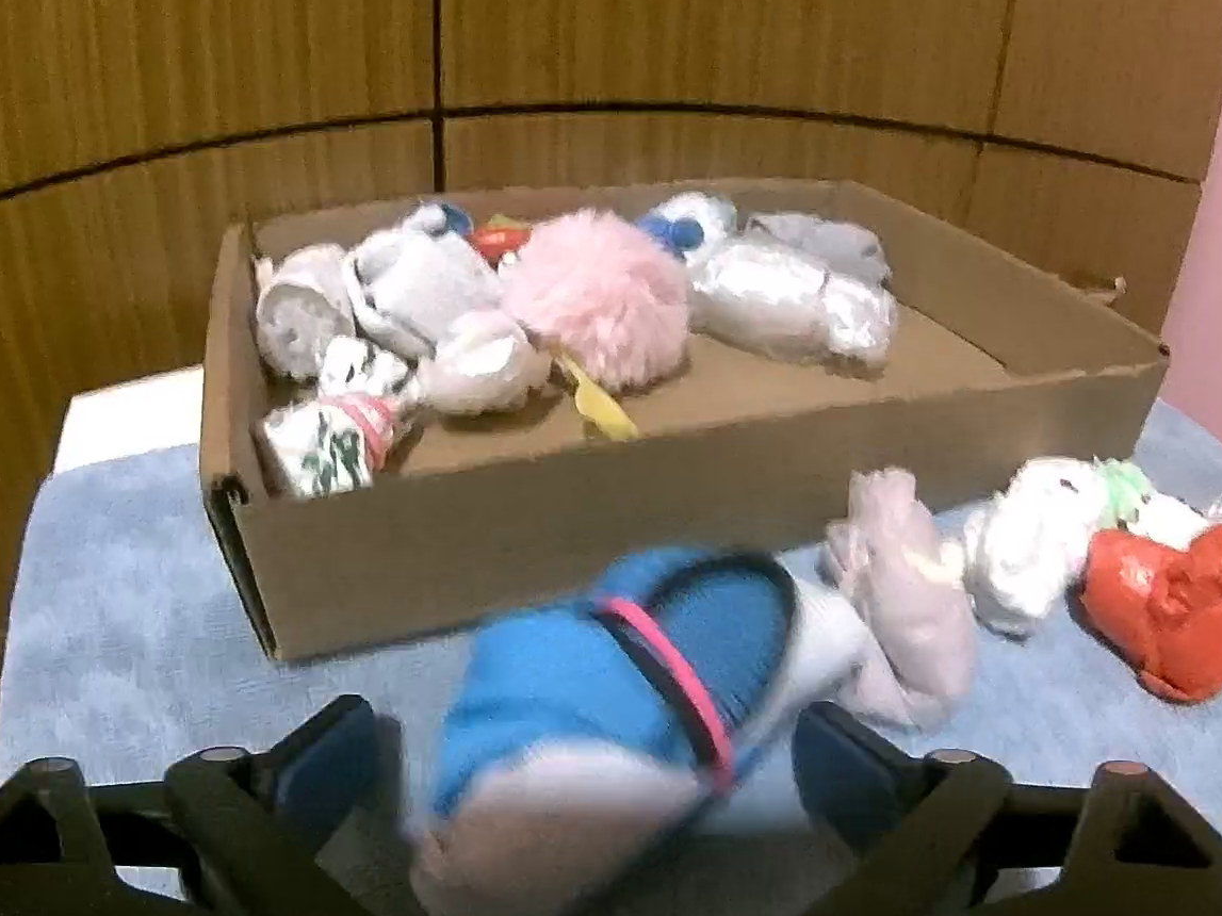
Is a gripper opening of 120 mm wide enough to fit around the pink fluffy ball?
yes
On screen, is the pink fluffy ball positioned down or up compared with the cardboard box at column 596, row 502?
up
